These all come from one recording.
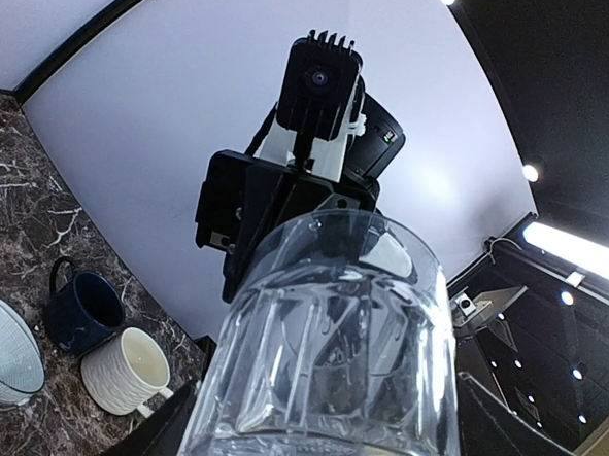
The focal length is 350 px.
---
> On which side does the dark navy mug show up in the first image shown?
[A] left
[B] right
A
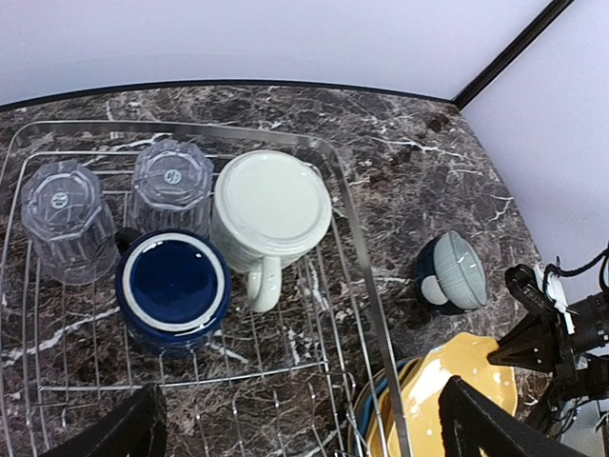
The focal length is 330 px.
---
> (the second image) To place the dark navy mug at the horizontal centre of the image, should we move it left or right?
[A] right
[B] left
A
